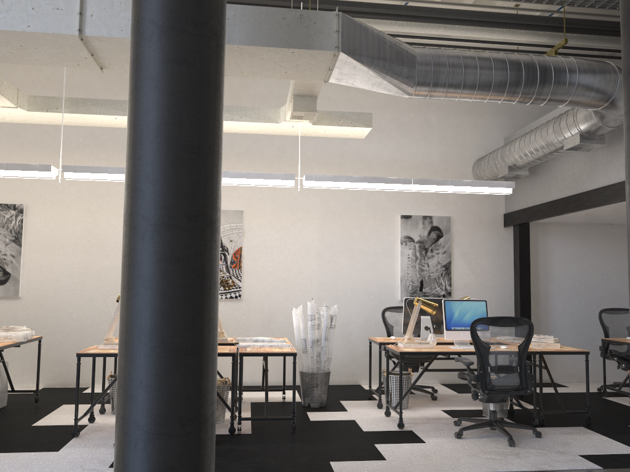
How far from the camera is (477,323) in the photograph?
4794 mm

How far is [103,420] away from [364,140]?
189 inches

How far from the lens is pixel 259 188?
7.42 m

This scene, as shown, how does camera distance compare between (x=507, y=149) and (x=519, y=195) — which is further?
(x=519, y=195)

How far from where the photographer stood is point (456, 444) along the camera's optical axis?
15.2 feet

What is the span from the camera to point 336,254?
748 centimetres

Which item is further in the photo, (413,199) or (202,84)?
(413,199)

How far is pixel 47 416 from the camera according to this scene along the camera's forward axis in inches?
213

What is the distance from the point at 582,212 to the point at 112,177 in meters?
5.54

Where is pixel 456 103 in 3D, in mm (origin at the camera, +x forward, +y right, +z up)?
(7863, 2044, 2033)

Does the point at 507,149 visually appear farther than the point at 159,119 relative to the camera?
Yes

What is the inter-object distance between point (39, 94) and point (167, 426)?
19.7 ft

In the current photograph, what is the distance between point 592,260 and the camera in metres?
7.94

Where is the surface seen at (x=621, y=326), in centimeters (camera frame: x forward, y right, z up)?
(731, 411, -110)

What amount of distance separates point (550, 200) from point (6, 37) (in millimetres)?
5847

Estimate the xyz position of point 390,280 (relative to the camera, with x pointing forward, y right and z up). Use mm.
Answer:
(7549, 1043, -501)

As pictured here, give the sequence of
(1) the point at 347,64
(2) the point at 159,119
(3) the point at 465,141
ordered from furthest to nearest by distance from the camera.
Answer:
(3) the point at 465,141 → (1) the point at 347,64 → (2) the point at 159,119

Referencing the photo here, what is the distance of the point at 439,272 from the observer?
7596 mm

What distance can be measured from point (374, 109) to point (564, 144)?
2.84 m

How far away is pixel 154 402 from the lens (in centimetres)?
273

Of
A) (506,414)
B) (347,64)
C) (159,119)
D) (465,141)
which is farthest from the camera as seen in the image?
(465,141)

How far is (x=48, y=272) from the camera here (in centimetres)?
701

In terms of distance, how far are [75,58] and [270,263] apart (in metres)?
3.87
